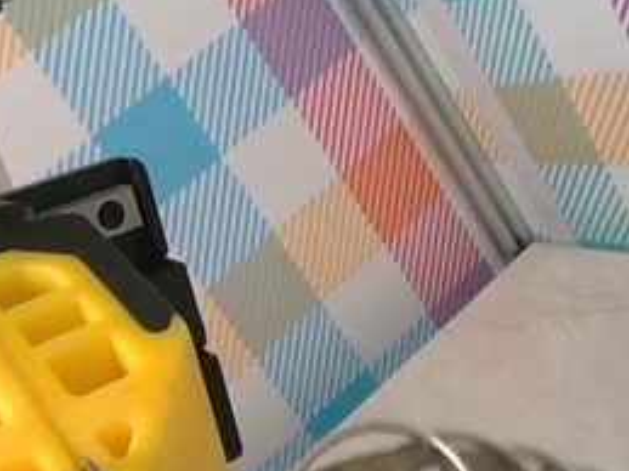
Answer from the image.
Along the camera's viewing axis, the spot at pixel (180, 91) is 33.5 inches out.
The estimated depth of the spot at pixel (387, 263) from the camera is 38.1 inches.
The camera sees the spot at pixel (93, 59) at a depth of 32.0 inches.
